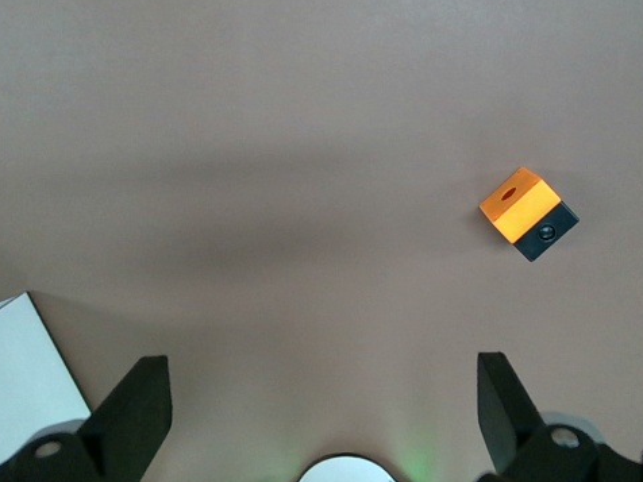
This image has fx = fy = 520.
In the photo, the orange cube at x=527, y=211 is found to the right of the gripper.
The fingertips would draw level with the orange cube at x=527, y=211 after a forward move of 39.9 centimetres.
